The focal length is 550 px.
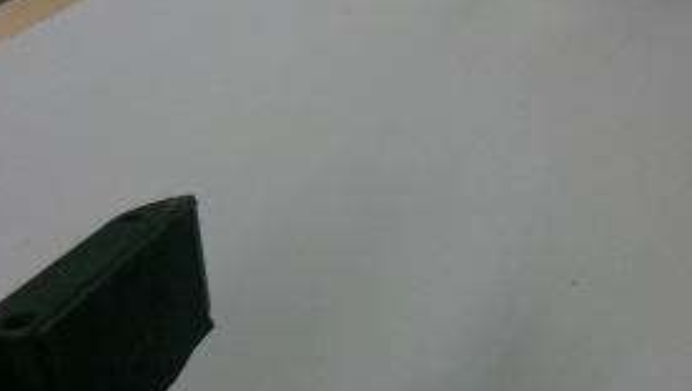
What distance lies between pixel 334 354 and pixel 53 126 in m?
0.193

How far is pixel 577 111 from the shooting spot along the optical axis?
0.245 meters

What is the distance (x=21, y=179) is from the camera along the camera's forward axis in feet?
0.877

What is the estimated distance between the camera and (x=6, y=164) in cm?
27.5

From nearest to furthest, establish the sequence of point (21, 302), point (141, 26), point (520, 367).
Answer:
point (21, 302)
point (520, 367)
point (141, 26)

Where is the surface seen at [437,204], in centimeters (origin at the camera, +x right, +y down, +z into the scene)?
(3.8, 0.4, 22.4)

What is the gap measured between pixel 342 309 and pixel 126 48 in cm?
21.7

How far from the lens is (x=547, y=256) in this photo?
7.85 inches

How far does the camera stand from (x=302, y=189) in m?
0.241

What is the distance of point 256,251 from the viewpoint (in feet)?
0.732

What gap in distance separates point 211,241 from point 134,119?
94mm

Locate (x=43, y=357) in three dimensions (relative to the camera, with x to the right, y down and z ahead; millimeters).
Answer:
(-31, 17, 62)

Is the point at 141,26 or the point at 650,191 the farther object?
the point at 141,26

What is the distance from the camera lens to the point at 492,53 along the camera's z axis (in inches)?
11.06

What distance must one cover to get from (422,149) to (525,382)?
0.368 feet

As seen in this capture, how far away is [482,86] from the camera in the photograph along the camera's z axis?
0.266 metres

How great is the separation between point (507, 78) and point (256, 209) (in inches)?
5.45

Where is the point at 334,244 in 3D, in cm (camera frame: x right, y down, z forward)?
(-0.4, 1.9, 22.0)

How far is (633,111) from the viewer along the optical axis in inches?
9.41

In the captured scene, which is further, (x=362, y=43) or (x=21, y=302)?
(x=362, y=43)

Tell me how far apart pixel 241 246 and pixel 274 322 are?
3.8cm

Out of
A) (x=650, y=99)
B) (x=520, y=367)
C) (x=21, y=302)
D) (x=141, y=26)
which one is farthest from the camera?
(x=141, y=26)
